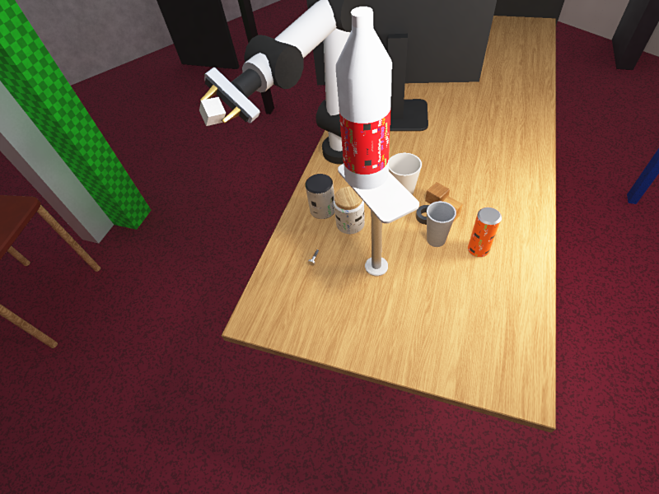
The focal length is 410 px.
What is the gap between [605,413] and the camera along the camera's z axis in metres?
1.35

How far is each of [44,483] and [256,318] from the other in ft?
3.55

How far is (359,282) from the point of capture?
1.01 m

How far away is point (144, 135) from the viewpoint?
8.290ft

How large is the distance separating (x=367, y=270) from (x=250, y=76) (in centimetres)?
52.1

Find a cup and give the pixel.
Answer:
(439, 228)

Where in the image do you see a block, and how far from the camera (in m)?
(436, 193), 1.107 m

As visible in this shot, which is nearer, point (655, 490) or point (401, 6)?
point (401, 6)

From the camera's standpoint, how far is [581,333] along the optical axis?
1523 mm

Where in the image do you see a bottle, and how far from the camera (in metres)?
(364, 104), 0.650 metres

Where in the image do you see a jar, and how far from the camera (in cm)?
[348,211], 103.2 cm

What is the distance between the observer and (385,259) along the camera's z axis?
1.05 meters

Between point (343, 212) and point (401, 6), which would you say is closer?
point (343, 212)

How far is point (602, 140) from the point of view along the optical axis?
213.1cm

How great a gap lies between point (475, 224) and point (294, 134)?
5.426 feet

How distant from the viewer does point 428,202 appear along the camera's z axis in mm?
1147

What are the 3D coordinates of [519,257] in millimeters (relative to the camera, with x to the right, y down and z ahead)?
(470, 25, 1015)

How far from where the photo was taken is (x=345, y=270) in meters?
1.04

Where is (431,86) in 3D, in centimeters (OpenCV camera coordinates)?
(36.9, -58.1, 148.6)

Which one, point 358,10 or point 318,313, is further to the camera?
point 318,313

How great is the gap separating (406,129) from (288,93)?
1.54m
